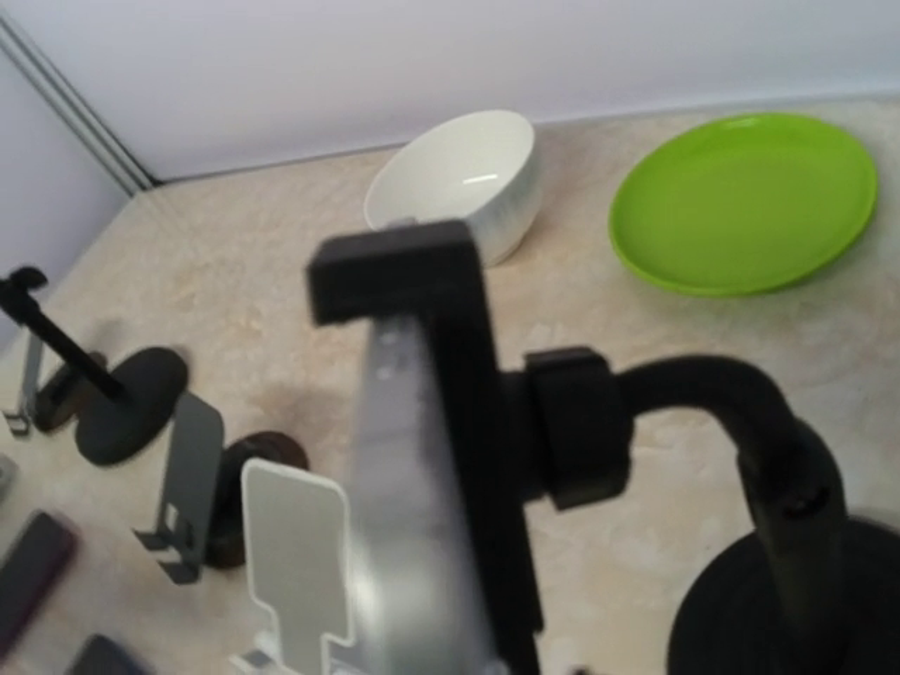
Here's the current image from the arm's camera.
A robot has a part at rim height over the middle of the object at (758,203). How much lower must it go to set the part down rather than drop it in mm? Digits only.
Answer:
12
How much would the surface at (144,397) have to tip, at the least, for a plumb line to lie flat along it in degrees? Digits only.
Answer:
83
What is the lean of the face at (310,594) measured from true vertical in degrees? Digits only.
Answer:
46
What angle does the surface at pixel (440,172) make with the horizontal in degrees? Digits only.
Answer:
59
